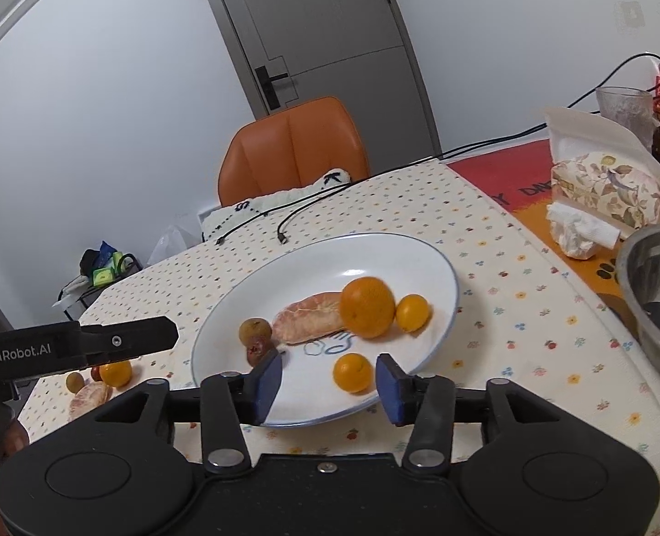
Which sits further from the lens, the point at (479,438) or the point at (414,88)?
The point at (414,88)
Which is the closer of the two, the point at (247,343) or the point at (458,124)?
The point at (247,343)
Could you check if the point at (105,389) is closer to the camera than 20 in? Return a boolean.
True
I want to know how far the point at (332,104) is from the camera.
Approximately 34.0 in
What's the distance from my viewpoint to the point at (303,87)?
Approximately 61.4 in
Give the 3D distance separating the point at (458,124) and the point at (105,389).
Approximately 63.5 in
